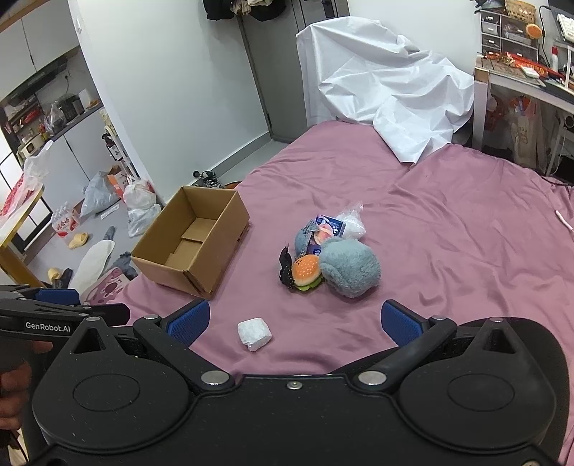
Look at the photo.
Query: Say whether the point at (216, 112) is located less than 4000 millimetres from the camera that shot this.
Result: yes
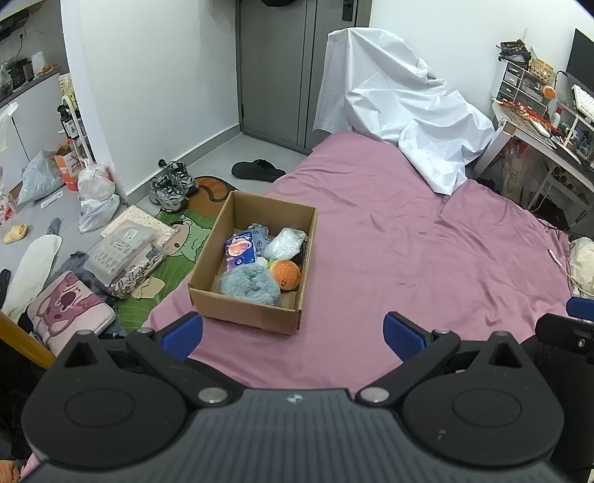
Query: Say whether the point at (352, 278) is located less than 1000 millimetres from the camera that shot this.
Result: yes
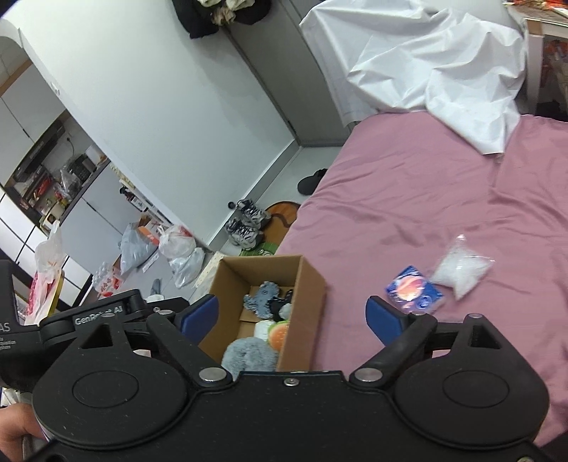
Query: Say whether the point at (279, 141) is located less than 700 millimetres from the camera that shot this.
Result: no
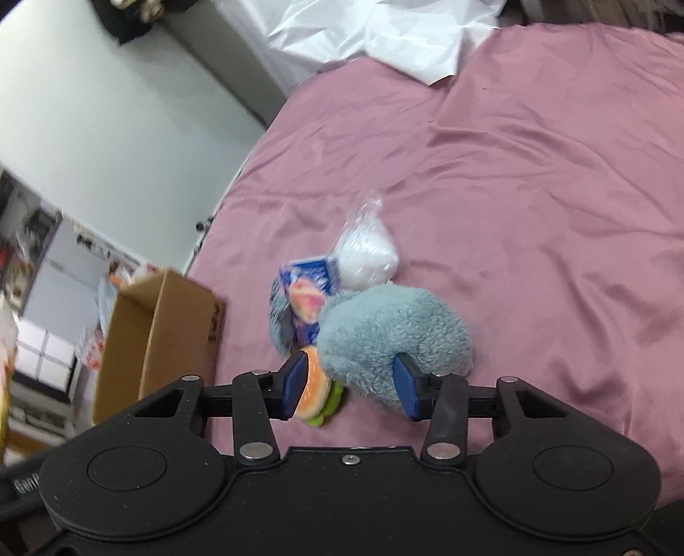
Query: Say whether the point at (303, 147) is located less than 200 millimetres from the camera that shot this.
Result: no
